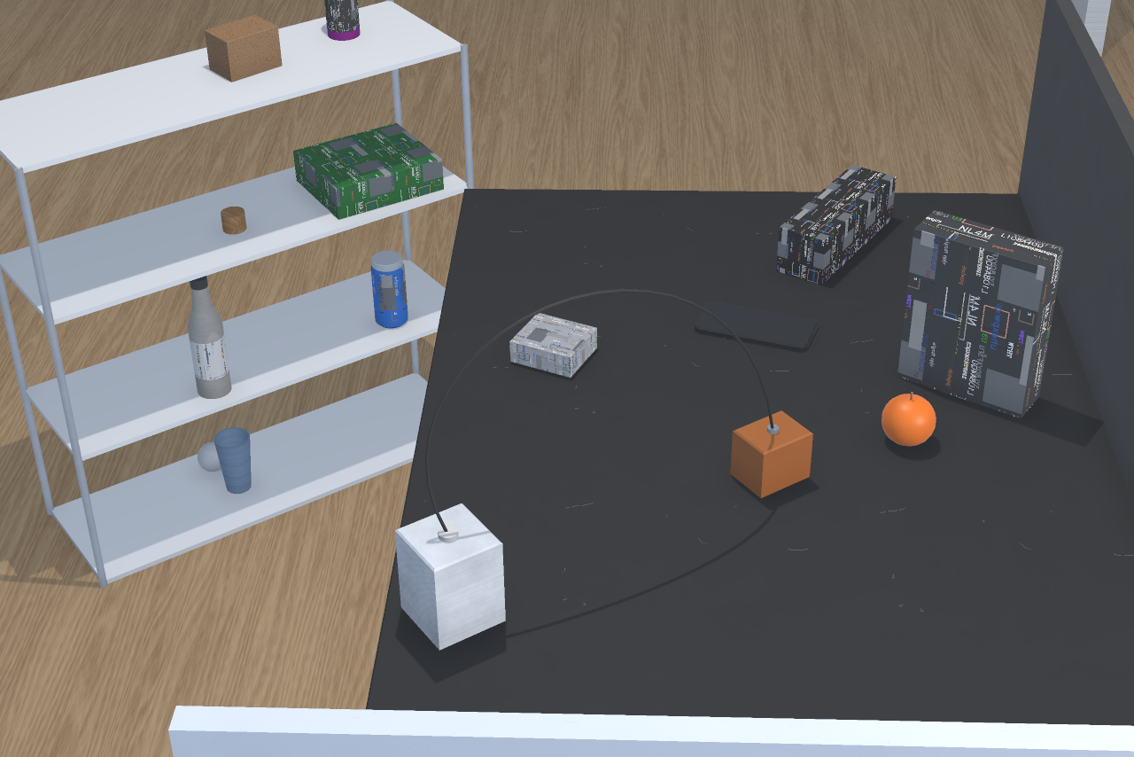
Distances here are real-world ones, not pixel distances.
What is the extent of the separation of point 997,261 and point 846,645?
512 millimetres

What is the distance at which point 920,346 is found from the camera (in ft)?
6.971

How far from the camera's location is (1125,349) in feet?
6.536

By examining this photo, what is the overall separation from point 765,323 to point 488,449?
0.431m

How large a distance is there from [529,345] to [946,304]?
506mm

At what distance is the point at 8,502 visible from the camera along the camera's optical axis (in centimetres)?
331.8

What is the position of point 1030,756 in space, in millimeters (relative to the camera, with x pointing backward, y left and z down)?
(-1003, -264, 215)

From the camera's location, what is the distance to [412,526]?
176.6 cm

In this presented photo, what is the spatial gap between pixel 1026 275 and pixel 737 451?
1.260 ft

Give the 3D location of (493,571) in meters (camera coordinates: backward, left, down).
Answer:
(-1.757, 0.073, 0.192)

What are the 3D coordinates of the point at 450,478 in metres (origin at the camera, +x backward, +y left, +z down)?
(-2.006, 0.133, 0.113)

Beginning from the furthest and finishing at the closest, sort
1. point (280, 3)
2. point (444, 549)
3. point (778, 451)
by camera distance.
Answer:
point (280, 3) → point (778, 451) → point (444, 549)

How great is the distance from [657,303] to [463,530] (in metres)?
0.650

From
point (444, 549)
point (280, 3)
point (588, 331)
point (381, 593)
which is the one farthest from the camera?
point (280, 3)

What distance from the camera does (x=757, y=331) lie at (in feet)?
7.360

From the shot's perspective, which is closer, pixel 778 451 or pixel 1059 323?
pixel 778 451

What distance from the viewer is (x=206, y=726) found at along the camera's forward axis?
1021 mm

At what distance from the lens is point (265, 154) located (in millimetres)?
4514

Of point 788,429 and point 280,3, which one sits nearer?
point 788,429

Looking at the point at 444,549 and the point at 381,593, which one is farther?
the point at 381,593

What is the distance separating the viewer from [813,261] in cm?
233.9

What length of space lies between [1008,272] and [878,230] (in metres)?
0.474

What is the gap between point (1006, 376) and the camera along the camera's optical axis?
6.801ft
